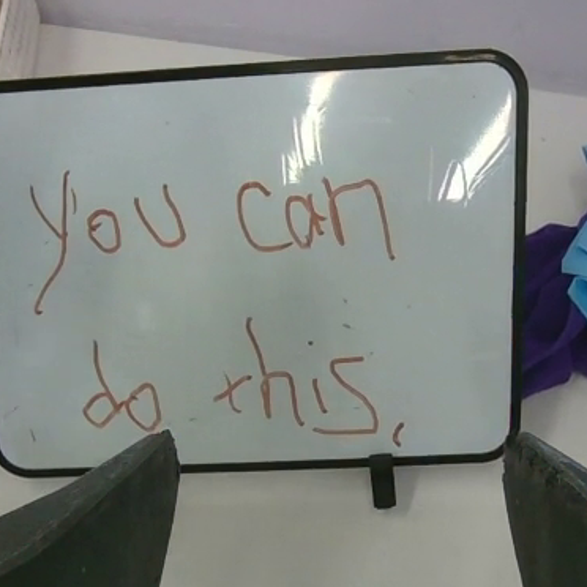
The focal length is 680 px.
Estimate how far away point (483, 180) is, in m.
0.33
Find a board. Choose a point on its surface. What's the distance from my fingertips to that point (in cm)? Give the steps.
Where the fingertips would meet: at (337, 445), depth ≈ 15.0 cm
Board: at (234, 231), depth ≈ 34.4 cm
Forward = object depth − fingertip depth = 34.4 − 15.0 = 19.4 cm
Right of the fingertips ≈ -5.4 cm
Down from the fingertips ≈ -8.6 cm
Distance = √(forward² + right² + down²) = √(19.4² + (-5.4)² + (-8.6)²) = 21.9 cm
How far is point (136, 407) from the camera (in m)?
0.38
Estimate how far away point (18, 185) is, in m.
0.34
